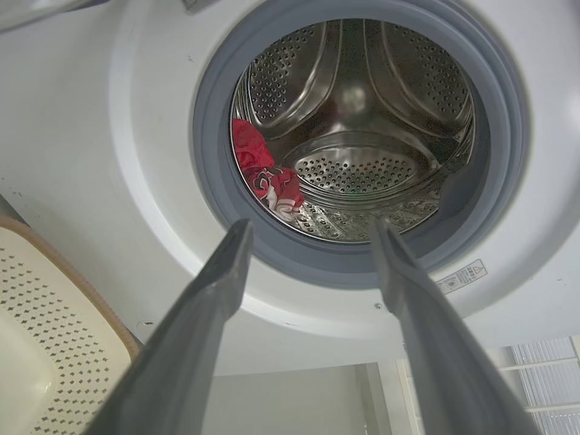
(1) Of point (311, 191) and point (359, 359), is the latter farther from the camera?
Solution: No.
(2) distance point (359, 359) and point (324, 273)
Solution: About 6.4 inches.
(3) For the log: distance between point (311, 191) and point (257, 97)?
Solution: About 10.1 inches.
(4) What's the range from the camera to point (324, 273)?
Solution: About 15.6 inches.
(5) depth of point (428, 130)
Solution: About 24.8 inches.
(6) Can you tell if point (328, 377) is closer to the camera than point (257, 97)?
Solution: No.
